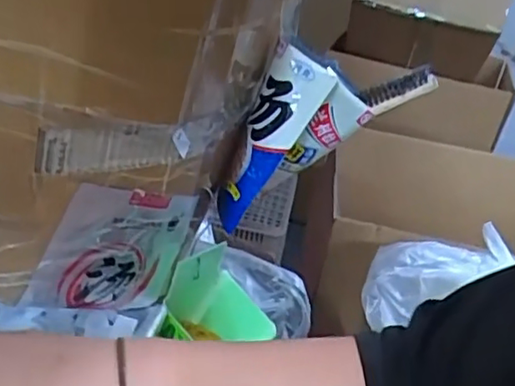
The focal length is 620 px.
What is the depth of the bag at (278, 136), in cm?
55.3
